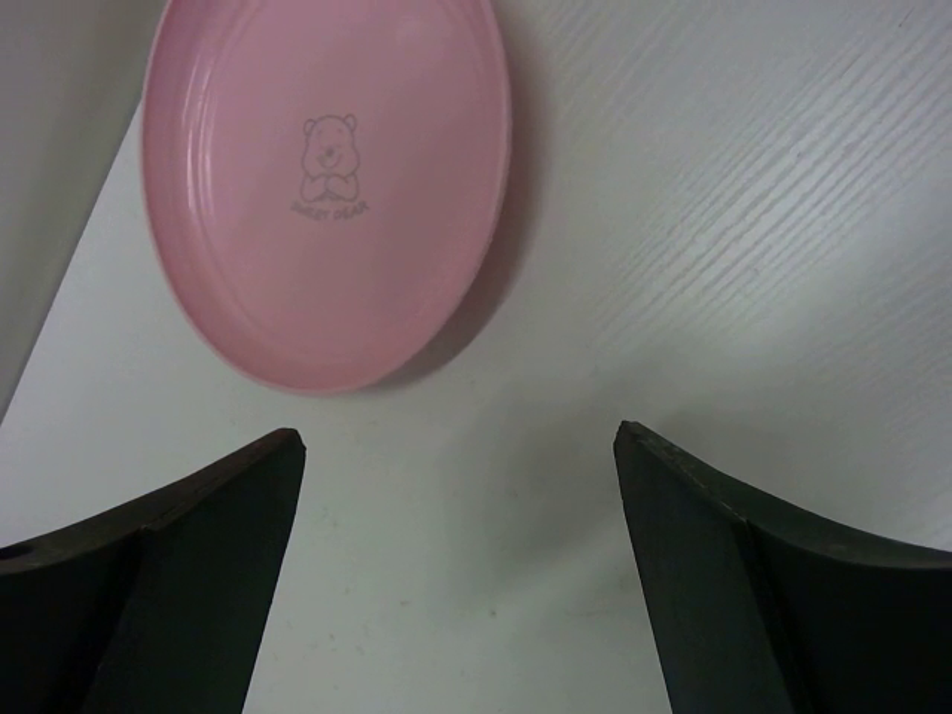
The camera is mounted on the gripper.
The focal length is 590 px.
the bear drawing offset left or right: 0.058 meters to the left
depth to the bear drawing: 0.256 meters
